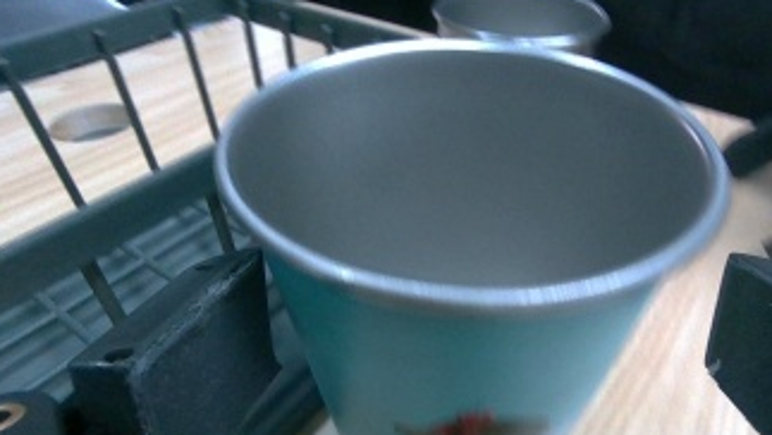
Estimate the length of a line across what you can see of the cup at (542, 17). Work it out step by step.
Real size ≈ 8.0 cm
Opposite edges: (433, 3), (609, 26)
Apparent size = √((609 - 433)² + (26 - 3)²) = 177 px
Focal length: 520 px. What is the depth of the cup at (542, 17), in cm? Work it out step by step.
Depth = focal length · real size / apparent size = 520 · 8.0 / 177 = 23.5 cm
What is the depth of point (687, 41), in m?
1.00
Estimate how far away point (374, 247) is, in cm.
13.6
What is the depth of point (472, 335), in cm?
7.0
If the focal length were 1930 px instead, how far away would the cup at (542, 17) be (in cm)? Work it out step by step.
Depth = focal length · real size / apparent size = 1930 · 8.0 / 177 = 87.2 cm
